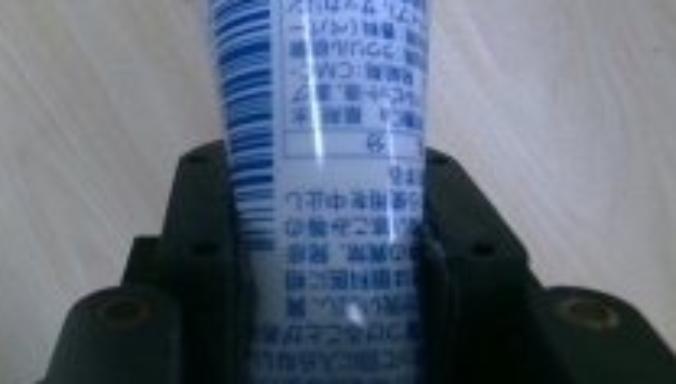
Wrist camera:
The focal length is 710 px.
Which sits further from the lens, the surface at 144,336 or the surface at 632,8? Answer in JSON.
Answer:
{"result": "surface at 632,8"}
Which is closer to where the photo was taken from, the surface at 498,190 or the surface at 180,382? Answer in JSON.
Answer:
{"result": "surface at 180,382"}
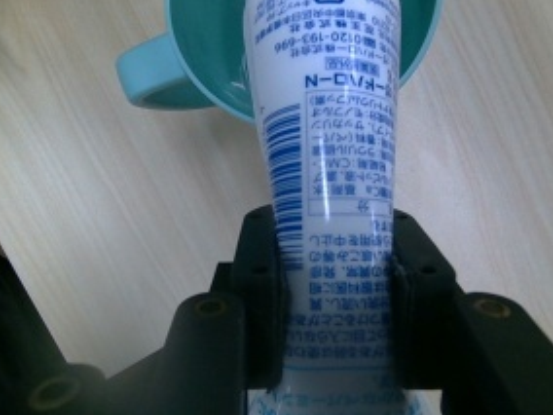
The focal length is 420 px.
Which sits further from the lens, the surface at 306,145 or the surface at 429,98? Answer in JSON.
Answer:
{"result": "surface at 429,98"}
